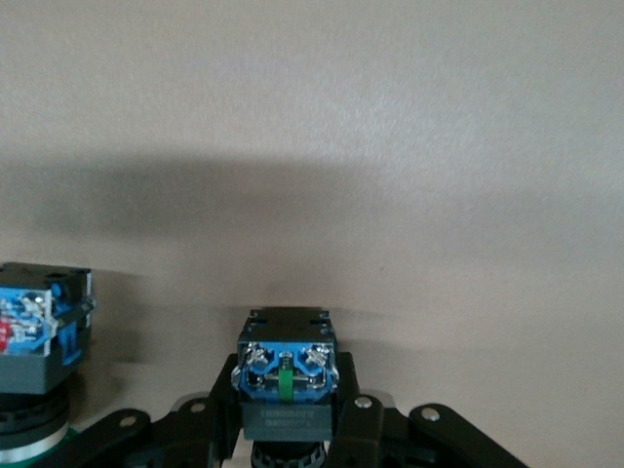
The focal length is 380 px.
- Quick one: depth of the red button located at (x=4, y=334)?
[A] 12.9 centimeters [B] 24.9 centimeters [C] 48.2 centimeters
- A
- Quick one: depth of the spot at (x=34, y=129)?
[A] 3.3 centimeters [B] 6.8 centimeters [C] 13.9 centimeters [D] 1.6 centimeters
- C
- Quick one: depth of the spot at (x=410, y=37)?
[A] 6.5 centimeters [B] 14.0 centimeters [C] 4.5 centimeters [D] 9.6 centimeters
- B
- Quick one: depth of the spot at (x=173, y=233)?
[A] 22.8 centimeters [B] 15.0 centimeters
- B
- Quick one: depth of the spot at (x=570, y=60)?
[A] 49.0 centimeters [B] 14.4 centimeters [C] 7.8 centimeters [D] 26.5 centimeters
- B
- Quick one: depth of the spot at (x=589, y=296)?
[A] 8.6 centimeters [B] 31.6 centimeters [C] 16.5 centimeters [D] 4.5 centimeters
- C
